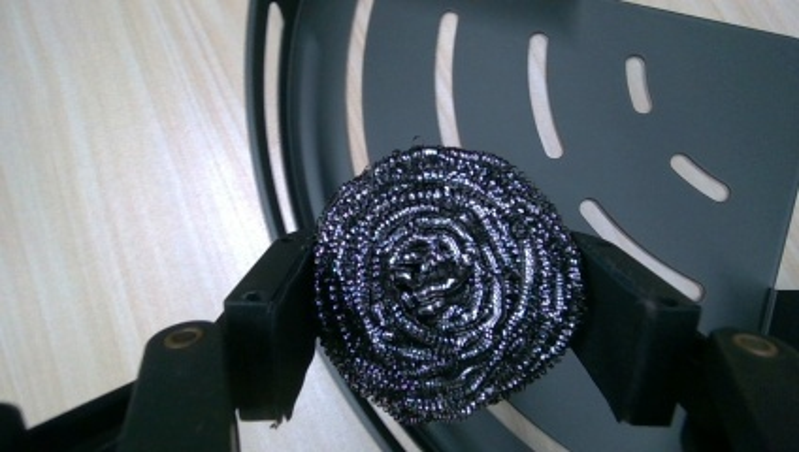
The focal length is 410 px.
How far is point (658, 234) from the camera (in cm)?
15.9
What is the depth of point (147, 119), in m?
0.193
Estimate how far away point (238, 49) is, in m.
0.192
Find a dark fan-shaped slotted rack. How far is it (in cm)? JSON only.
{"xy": [722, 68], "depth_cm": 16.4}
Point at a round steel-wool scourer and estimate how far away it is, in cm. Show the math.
Location: (451, 281)
Endpoints: (327, 350), (555, 209)
Apparent size = sqrt((555 - 327)**2 + (350 - 209)**2) = 268 px
True size ~ 4.9 cm
Distance = focal length * true size / apparent size = 410 * 4.9 / 268 = 7.5 cm
